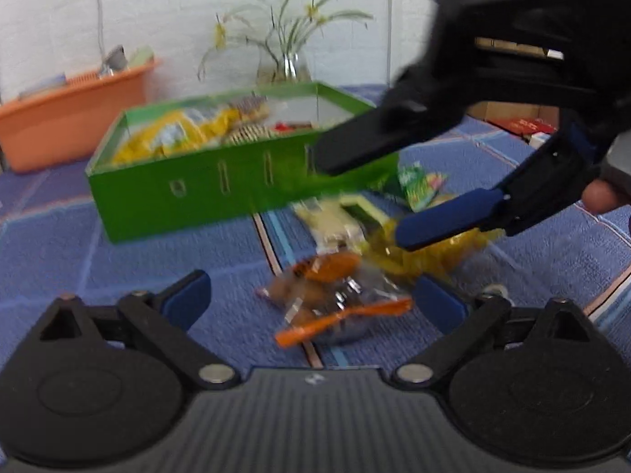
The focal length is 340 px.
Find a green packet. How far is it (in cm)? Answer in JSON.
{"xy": [411, 187], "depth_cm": 26.9}
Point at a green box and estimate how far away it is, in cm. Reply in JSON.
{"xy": [210, 185], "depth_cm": 25.6}
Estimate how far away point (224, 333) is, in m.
0.178
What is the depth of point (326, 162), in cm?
11.2
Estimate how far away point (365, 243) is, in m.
0.226
